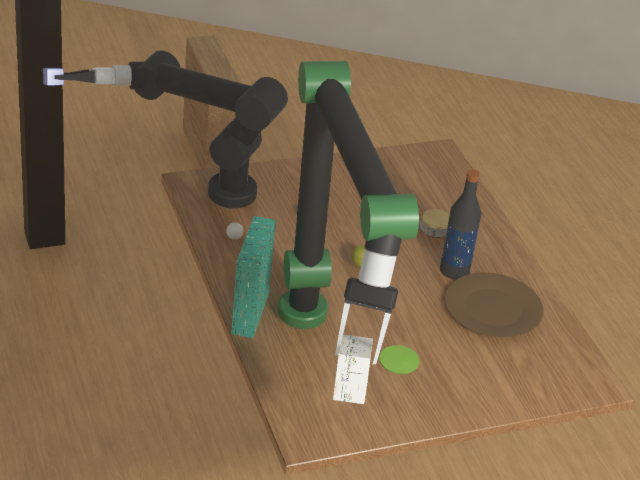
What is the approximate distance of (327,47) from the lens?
630.0cm

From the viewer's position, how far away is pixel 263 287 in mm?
3402

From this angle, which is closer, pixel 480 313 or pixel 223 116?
pixel 480 313

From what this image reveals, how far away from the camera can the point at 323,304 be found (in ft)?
11.354

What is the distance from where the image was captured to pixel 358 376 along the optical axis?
283.4cm

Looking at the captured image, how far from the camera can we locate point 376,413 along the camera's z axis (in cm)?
323.9

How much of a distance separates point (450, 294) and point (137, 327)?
5.009 feet

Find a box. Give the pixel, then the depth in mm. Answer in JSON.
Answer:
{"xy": [352, 369], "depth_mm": 2833}

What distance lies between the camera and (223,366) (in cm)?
467.0

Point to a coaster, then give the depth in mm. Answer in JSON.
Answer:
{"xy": [399, 359], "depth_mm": 3380}

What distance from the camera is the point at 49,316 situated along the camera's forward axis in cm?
478.0

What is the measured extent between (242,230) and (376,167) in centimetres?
81.8

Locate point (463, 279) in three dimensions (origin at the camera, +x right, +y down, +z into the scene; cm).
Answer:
(35.6, 9.8, 361.8)

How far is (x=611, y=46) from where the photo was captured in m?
6.038

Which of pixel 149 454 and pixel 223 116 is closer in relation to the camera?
pixel 149 454

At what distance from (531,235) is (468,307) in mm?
1878

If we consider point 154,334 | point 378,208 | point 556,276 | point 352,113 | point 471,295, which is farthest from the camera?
point 556,276

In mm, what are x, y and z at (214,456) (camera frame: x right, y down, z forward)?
(-316, 648, 4360)

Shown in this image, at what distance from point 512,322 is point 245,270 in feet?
2.265
